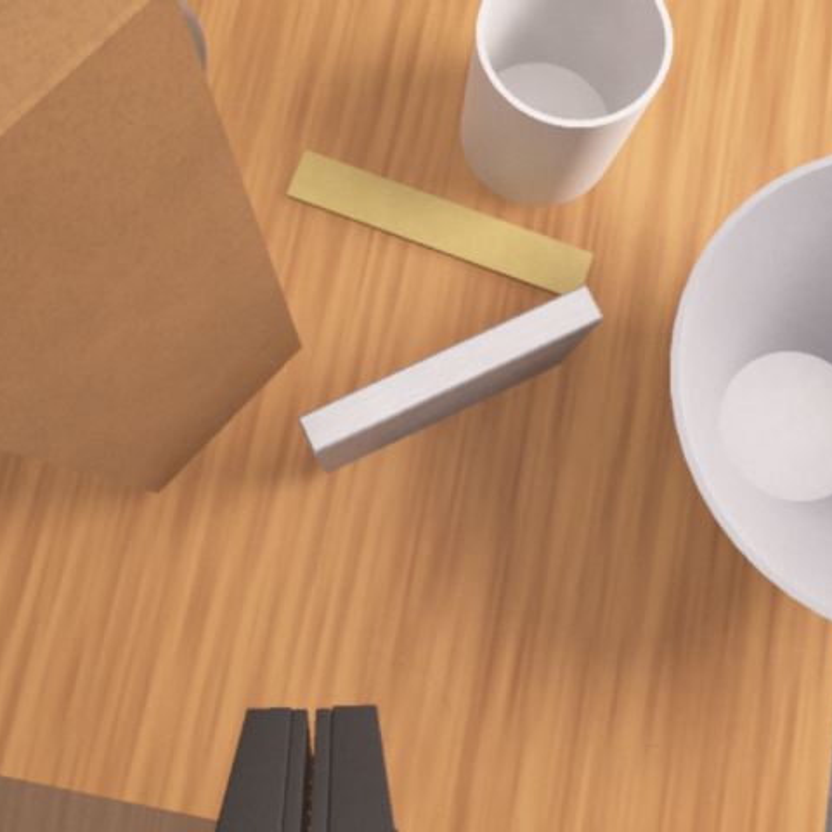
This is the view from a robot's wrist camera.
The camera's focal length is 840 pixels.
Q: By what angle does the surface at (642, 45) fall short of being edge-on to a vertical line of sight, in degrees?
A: 1°
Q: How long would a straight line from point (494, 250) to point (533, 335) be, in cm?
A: 8 centimeters
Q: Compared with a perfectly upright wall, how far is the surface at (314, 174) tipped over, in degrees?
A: 90°
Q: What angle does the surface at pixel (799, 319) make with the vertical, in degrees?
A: 32°
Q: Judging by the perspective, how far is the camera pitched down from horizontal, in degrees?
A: 80°
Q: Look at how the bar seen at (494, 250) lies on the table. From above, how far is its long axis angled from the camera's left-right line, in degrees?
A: 20°
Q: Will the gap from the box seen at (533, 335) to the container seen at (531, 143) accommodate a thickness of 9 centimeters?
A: no
